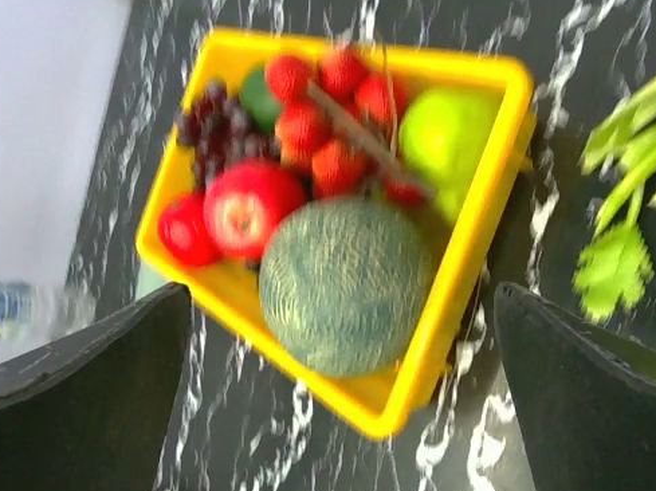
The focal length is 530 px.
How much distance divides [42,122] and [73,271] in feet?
0.762

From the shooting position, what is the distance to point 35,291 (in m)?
0.703

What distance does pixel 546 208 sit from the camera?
34.1 cm

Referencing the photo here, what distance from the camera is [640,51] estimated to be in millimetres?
315

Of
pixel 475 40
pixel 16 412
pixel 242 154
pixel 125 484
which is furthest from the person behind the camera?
pixel 242 154

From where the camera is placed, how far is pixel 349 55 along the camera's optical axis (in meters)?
0.372

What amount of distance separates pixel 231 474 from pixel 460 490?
0.244 meters

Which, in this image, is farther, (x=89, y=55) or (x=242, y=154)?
(x=89, y=55)

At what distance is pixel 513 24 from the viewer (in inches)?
14.87

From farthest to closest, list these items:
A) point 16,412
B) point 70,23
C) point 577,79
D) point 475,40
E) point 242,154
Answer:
point 70,23, point 242,154, point 475,40, point 577,79, point 16,412

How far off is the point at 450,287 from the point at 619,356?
0.223 m

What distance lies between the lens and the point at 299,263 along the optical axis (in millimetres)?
315

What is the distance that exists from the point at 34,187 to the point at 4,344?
0.241 m

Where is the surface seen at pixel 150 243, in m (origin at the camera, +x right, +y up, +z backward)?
(-0.186, 0.002, -0.561)

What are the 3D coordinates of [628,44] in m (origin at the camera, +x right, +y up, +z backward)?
(0.192, 0.128, -0.320)

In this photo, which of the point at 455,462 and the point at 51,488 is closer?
the point at 51,488

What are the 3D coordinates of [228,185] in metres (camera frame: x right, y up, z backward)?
(-0.073, 0.044, -0.392)

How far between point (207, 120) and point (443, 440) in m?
0.344

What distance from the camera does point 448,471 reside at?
36.1cm

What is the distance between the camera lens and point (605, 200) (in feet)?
1.037

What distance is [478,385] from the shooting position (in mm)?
356

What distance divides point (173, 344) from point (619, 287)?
0.885ft

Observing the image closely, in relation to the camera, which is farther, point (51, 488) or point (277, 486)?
point (277, 486)
